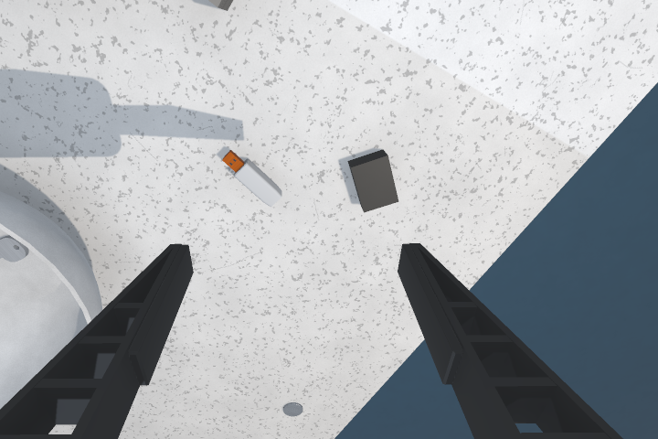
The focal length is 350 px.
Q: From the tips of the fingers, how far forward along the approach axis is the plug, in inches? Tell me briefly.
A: 4.6 inches or so.
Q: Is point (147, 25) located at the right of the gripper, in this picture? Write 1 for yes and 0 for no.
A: 0
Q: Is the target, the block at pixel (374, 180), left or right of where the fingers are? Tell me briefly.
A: Right, no doubt.
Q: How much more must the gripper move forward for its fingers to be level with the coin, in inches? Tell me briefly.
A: Still 4.8 inches.
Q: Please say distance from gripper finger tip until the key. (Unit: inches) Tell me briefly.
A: It measures 10.1 inches.
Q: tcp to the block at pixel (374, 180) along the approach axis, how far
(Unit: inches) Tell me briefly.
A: 4.7 inches.
